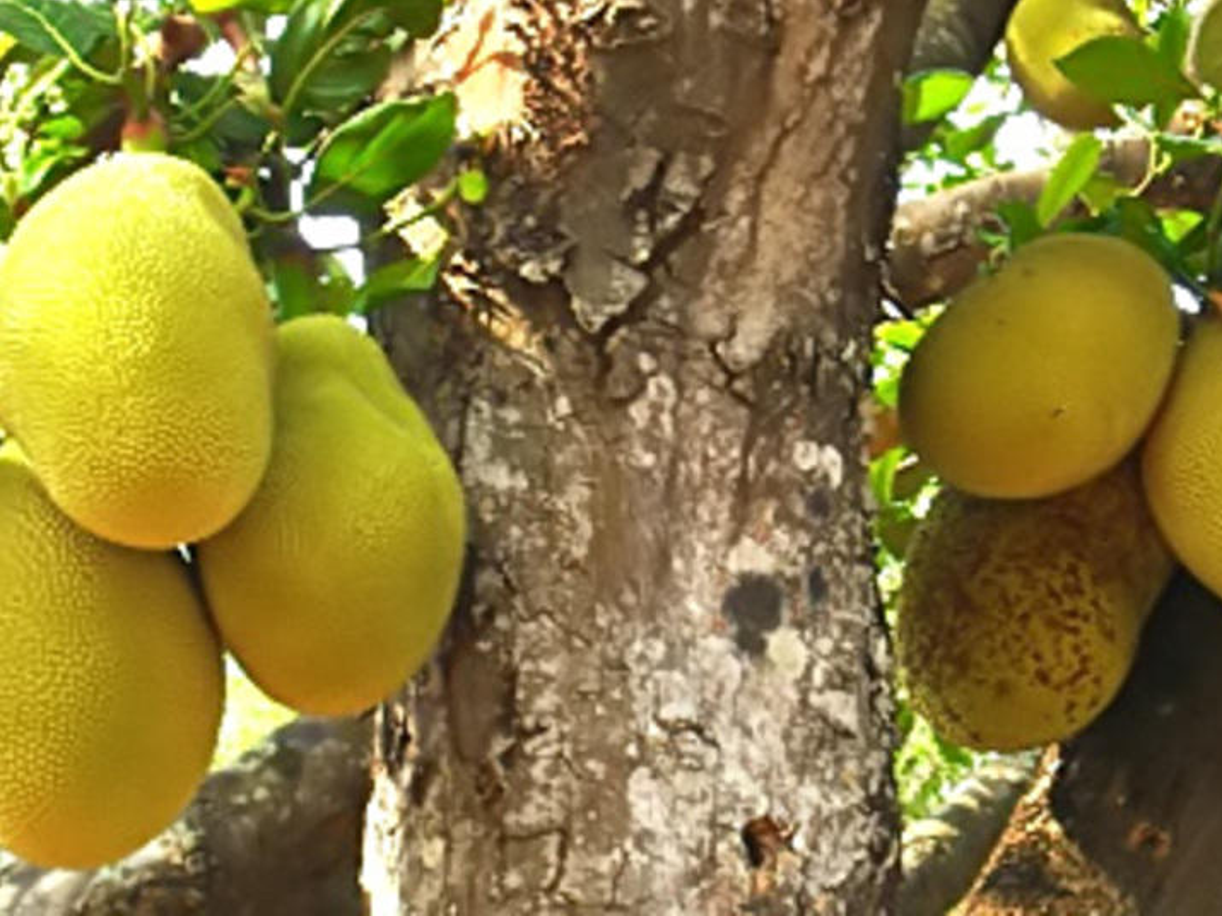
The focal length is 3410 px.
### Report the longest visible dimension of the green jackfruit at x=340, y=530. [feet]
1.0 feet, roughly.

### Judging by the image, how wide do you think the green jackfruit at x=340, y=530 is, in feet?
0.7 feet, roughly.

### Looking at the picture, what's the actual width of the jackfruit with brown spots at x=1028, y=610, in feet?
0.9 feet wide.

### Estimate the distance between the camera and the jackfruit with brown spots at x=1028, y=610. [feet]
Approximately 11.2 feet.

